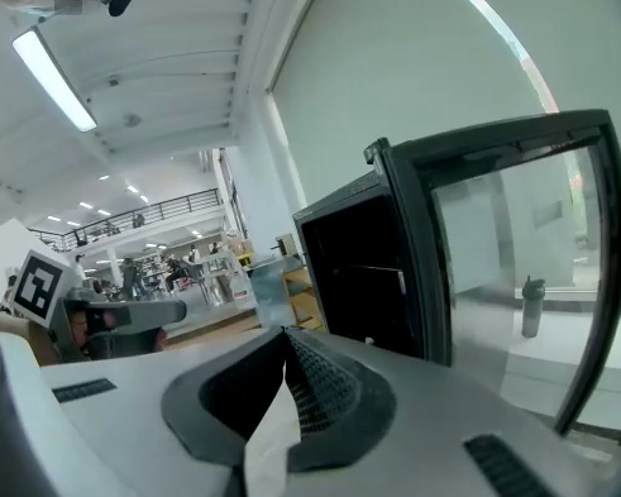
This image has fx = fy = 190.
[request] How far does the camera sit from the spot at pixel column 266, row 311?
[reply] roughly 1.68 m
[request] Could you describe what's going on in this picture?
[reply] A gripper with dark, textured fingers reaches into view from the bottom, facing a black cabinet-like appliance whose glass door stands open. Behind it is a large, bright indoor space with people, equipment and a railed upper level. A black-and-white square marker is visible on the left, and a dark bottle can be seen through the glass door.
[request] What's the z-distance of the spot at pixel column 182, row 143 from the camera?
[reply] roughly 2.22 m
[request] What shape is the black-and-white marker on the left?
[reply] The marker is square, though it looks tilted from this angle.
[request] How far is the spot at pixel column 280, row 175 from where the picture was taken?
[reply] roughly 1.79 m
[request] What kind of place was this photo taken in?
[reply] It was taken in a large, bright indoor workspace with a high white ceiling and a railed upper level.
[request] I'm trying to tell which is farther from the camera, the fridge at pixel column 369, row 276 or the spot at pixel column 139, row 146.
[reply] the spot at pixel column 139, row 146
